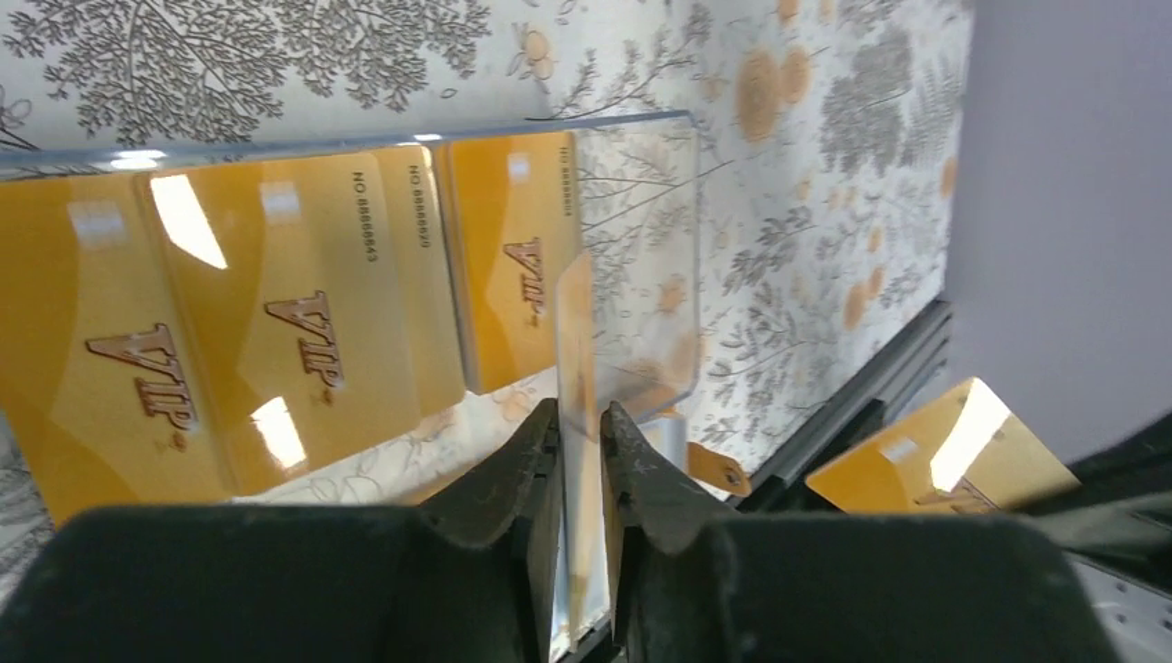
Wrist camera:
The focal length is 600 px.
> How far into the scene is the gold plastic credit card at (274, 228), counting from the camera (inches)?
5.9
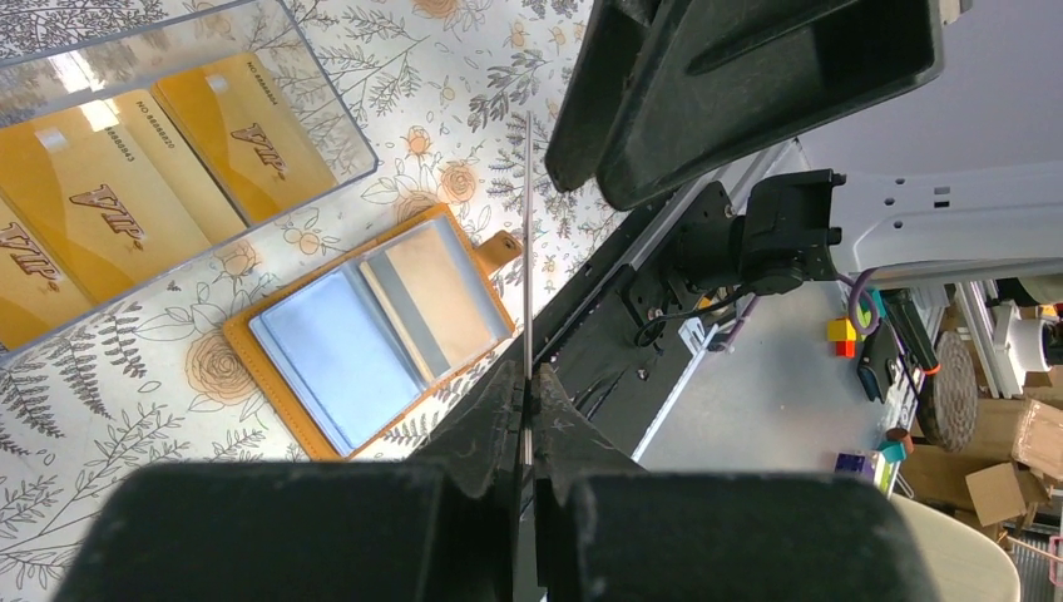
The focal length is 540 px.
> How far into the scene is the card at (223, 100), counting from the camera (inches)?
11.2
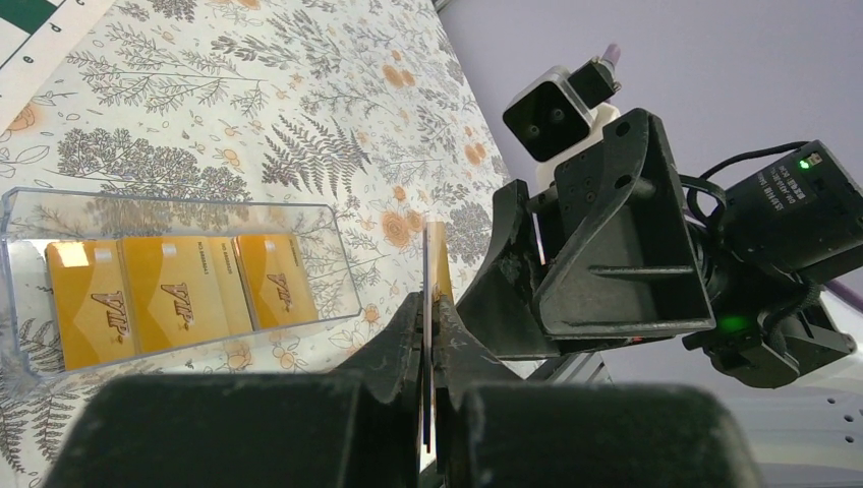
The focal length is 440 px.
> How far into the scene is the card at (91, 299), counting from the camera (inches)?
10.2
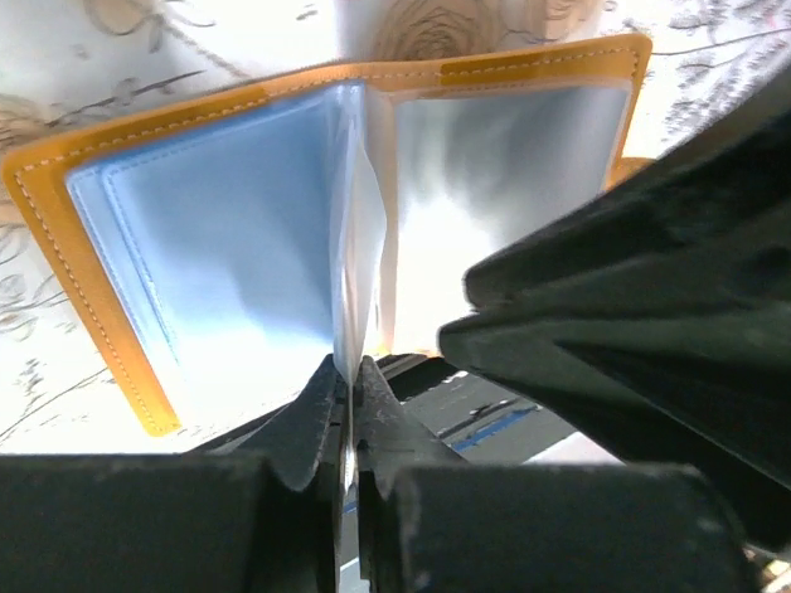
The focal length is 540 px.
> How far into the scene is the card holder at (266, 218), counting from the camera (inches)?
5.6
